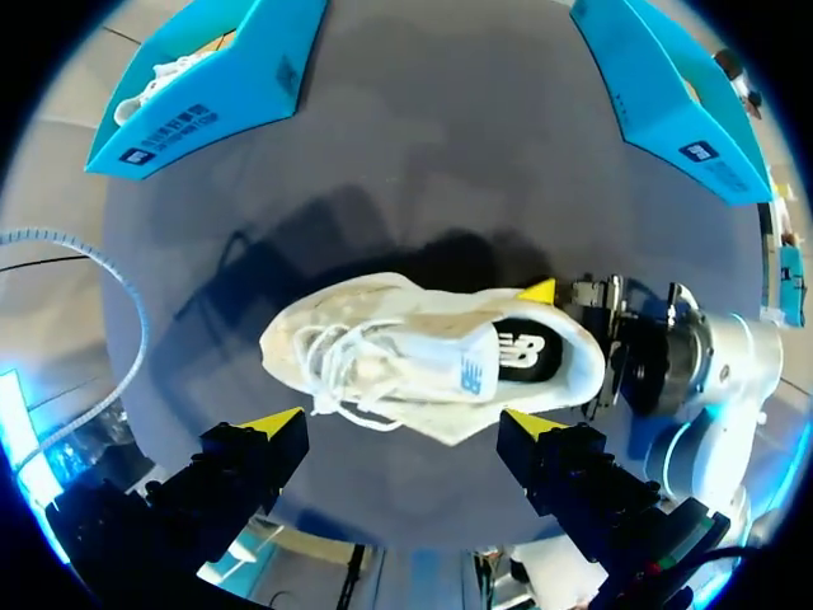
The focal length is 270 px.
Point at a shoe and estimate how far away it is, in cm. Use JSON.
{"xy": [433, 361], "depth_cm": 16.8}
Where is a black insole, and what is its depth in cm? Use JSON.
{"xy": [529, 343], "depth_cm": 21.8}
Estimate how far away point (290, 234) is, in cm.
25.8
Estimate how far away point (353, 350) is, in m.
0.179
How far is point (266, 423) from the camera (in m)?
0.081
